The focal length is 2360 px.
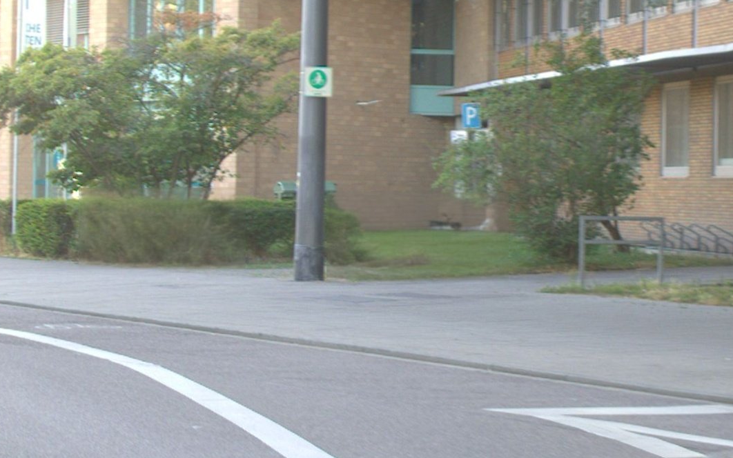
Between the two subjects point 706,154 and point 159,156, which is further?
point 706,154

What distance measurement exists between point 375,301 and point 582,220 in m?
9.10

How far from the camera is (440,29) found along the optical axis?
68168mm

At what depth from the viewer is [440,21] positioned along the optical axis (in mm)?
68527

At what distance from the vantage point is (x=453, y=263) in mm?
34912

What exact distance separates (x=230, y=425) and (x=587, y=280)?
16132mm

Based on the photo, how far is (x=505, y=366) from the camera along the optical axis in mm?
19224

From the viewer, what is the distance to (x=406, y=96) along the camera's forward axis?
61.1 meters

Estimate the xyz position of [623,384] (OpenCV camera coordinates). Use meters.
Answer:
(1.94, 1.17, 17.87)

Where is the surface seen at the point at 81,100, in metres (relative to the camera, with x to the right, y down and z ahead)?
(-4.98, -2.23, 41.16)

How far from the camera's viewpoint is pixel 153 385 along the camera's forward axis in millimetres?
17003

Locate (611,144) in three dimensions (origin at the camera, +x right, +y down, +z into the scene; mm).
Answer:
(3765, -1293, 36459)

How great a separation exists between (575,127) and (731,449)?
22.9m

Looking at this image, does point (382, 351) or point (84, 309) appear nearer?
point (382, 351)

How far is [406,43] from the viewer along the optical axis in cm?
6112

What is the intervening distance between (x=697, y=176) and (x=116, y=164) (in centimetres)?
1104

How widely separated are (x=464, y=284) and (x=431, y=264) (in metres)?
3.21

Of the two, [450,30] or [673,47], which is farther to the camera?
[450,30]

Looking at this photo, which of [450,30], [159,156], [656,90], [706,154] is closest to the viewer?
[656,90]

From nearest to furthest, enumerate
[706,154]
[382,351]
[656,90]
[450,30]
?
[382,351]
[656,90]
[706,154]
[450,30]

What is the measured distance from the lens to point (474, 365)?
19.4 metres

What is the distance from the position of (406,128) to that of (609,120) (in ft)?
81.4

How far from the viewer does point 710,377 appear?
18.1m
